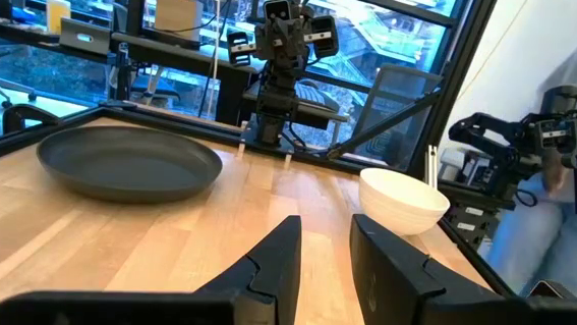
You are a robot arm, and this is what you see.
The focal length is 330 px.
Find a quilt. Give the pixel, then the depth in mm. Not visible
Find the plate. Give the pixel, then the depth in mm. (126, 164), 534 mm
